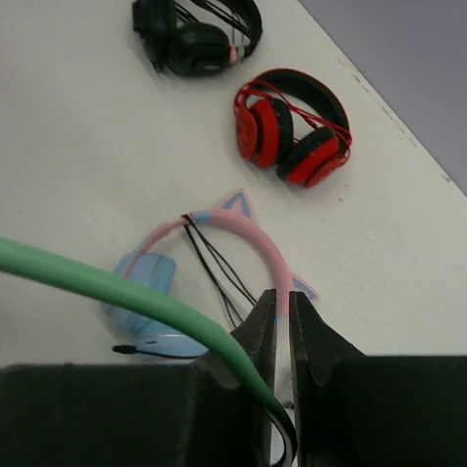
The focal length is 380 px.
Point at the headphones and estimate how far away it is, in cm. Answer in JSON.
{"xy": [305, 161], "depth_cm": 47.4}
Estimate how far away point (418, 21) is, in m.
0.55
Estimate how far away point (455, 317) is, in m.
0.56
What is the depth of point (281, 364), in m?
0.46
